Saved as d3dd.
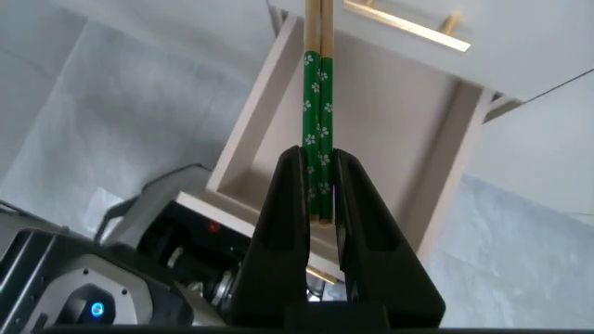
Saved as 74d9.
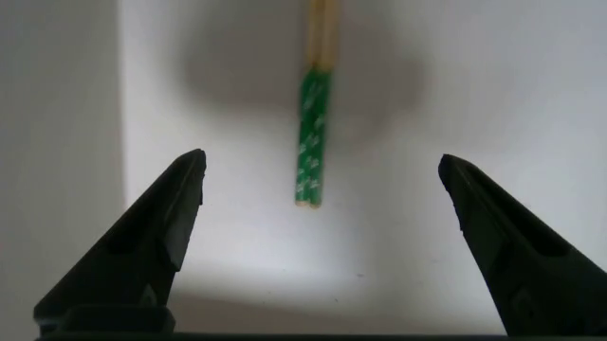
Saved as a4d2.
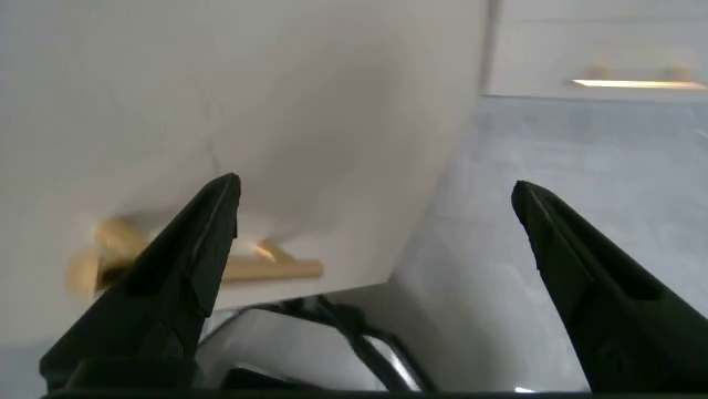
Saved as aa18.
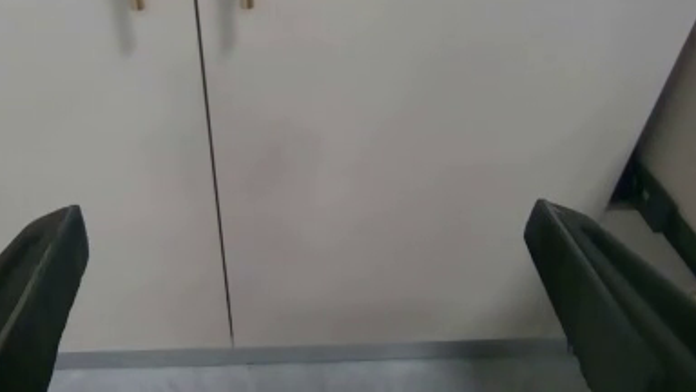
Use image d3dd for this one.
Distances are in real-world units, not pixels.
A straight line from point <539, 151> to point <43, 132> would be 1.458 m long.
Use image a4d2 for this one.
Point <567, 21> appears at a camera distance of 0.433 m.
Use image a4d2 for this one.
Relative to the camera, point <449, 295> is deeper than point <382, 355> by 0.216 m.
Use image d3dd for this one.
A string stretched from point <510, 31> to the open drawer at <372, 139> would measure 0.306 m.
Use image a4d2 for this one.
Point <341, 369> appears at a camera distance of 0.518 m.
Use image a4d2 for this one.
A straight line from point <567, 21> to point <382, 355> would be 0.493 m long.
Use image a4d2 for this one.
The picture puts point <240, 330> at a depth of 0.579 m.
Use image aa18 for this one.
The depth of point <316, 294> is 0.652 m.
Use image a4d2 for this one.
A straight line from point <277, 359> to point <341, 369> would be 0.106 m long.
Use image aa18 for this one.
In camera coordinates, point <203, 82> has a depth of 0.471 m.
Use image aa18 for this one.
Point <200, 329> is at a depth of 0.659 m.
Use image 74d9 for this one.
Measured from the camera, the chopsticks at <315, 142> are 0.164 m away.
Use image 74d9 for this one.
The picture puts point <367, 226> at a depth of 0.179 m.
